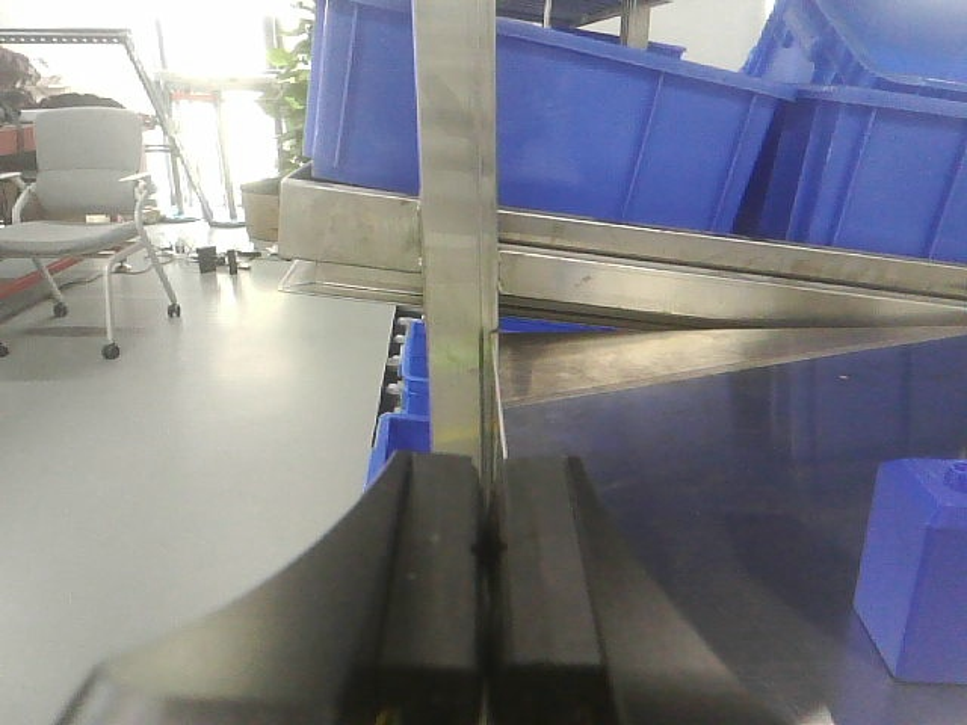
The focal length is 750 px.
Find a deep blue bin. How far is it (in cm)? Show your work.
Location: (865, 172)
Endpoints: (853, 247), (872, 92)
Span in the image = sqrt((872 - 853)^2 + (247 - 92)^2) = 156 px
Physical span: about 14.2 cm
Distance = focal length * physical span / span in the image = 750 * 14.2 / 156 = 68.3 cm
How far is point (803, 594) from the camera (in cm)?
32.0
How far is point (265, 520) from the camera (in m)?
1.590
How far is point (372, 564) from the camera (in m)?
0.083
